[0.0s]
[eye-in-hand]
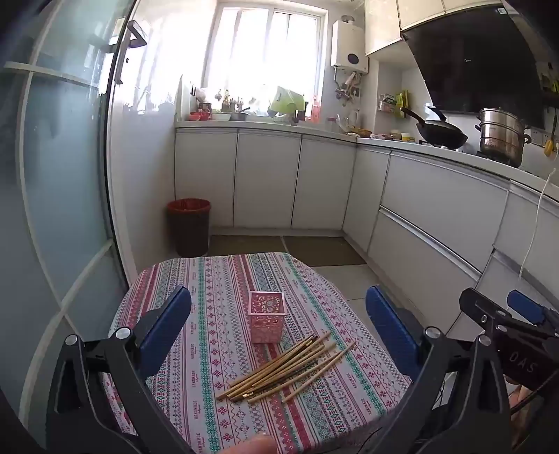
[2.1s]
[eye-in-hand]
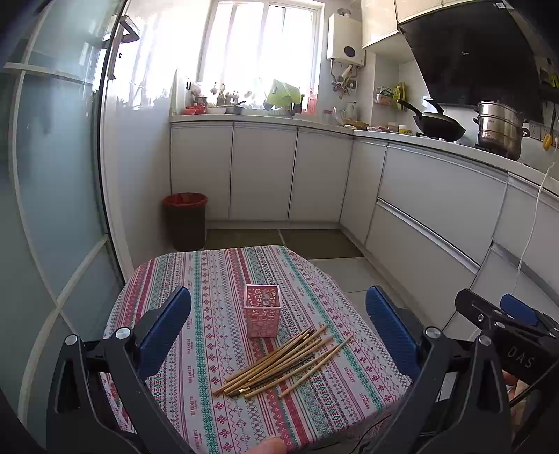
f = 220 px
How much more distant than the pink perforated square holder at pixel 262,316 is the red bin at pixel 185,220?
69.1 centimetres.
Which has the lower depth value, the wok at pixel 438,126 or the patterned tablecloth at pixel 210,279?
The patterned tablecloth.
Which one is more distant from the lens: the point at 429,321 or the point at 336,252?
The point at 336,252.
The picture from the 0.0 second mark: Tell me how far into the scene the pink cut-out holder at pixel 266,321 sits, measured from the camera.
41.0 centimetres.
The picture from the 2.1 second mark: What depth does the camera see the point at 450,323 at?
58.3 centimetres.
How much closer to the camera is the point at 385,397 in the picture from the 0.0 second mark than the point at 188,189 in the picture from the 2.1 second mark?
100.6 centimetres.
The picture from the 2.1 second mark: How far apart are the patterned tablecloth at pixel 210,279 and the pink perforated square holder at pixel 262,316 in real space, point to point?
26.1 centimetres.
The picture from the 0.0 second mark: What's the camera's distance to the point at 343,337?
47.1 centimetres.
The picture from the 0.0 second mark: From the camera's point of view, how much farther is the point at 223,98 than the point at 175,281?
100.1 centimetres.
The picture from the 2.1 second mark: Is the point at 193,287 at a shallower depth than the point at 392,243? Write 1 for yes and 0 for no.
1
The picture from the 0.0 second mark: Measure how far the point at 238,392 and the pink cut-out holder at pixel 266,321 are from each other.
16.2 centimetres.
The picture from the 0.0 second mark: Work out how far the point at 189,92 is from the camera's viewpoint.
122.4 centimetres.
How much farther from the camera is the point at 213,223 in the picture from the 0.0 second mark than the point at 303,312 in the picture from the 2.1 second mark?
90.7 centimetres.
